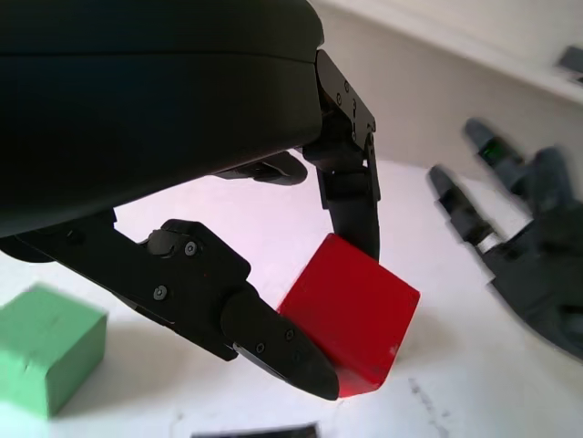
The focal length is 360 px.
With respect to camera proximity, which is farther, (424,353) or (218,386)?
(424,353)

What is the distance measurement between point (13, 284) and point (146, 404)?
0.420ft

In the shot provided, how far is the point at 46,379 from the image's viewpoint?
0.528 feet

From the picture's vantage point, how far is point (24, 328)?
167 mm

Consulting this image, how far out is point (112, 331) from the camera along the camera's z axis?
0.757ft

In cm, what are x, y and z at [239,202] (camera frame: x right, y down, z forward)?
(-5.7, -1.5, 39.6)

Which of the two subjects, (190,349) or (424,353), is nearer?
(190,349)

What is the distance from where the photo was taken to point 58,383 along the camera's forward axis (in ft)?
0.569

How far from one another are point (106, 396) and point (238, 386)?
7.7cm

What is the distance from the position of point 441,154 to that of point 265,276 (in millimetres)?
582

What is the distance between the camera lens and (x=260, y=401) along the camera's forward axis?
0.746 feet

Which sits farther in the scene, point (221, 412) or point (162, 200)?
point (162, 200)

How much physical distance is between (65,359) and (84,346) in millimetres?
13

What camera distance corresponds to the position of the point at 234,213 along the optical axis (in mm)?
376

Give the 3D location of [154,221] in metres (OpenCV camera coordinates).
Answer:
(-0.126, 0.005, 0.328)

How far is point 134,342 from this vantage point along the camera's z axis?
229 mm

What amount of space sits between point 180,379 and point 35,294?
95 millimetres

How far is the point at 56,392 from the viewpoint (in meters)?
0.175

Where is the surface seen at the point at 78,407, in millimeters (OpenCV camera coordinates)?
(-114, 103, 191)

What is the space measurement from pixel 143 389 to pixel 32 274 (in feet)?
0.397

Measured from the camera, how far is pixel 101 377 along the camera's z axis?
206mm
